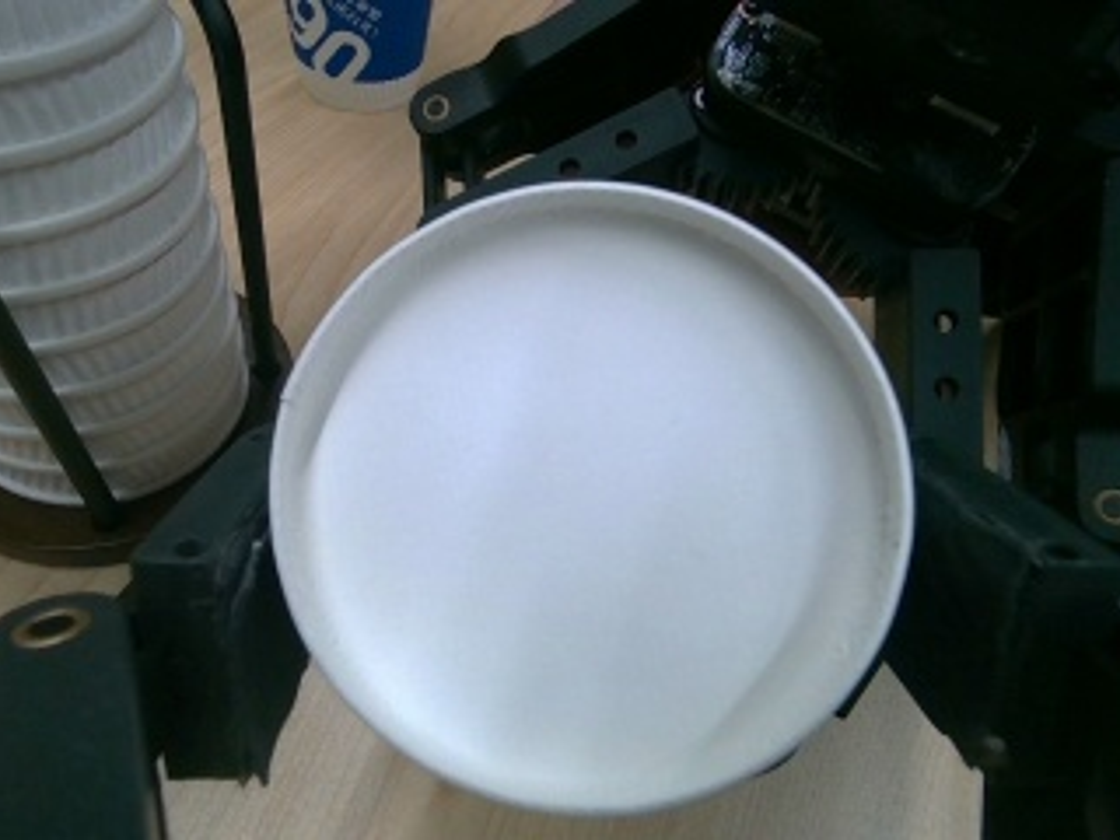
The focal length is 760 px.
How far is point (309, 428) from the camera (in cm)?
7.4
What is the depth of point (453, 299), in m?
0.073
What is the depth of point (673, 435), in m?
0.072
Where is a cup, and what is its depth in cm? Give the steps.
Position in the image: (358, 40)
Edge pixels: (299, 56), (421, 56)
Size in the image = 421 − 299 = 122 px
Physical size ≈ 5.5 cm
Depth = focal length × physical size / size in the image = 760 × 5.5 / 122 = 34.3 cm
